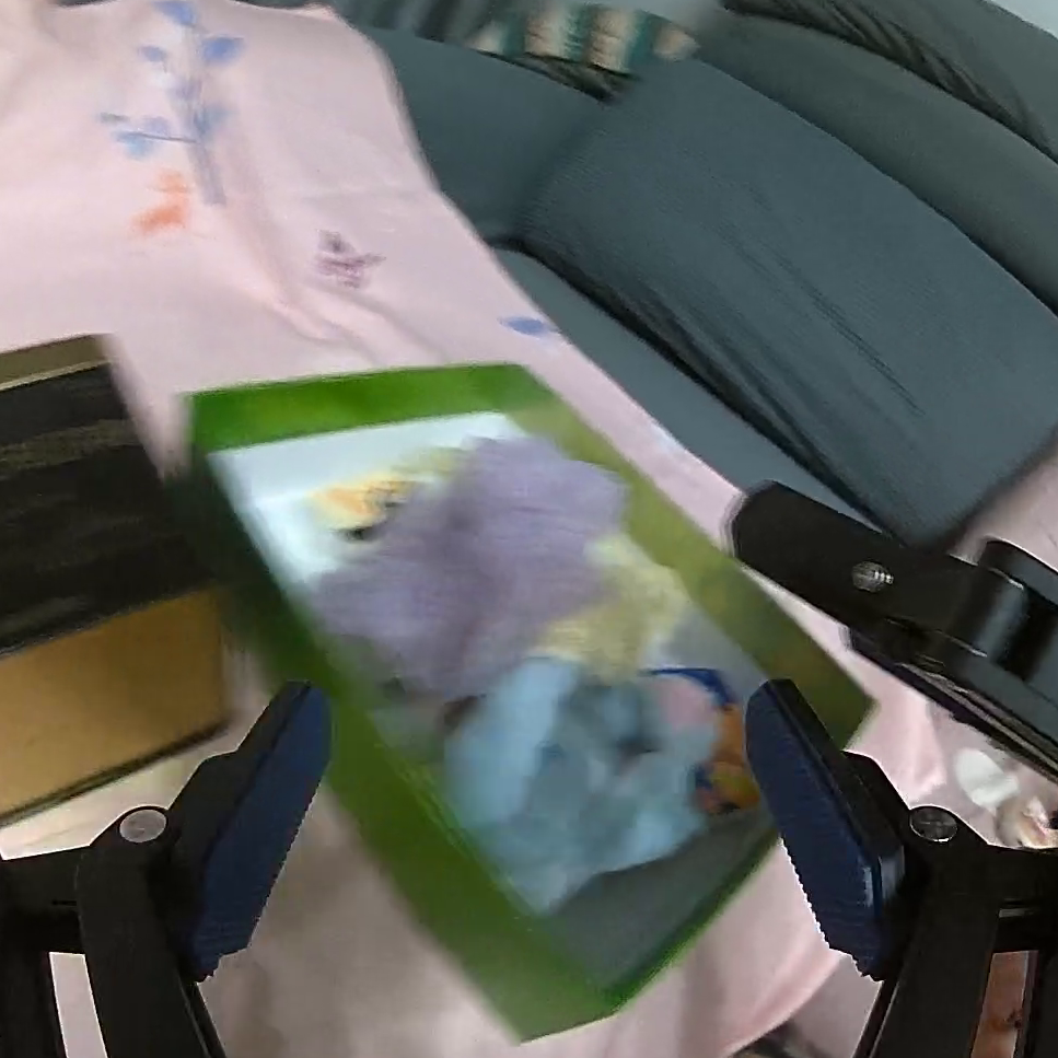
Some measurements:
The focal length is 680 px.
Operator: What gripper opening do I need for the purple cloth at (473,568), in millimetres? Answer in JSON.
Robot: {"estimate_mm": 97}
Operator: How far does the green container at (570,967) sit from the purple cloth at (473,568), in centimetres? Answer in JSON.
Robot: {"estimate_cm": 13}
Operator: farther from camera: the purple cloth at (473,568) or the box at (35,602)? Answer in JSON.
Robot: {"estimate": "purple cloth"}
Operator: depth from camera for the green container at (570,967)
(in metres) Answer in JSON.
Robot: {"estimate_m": 0.14}
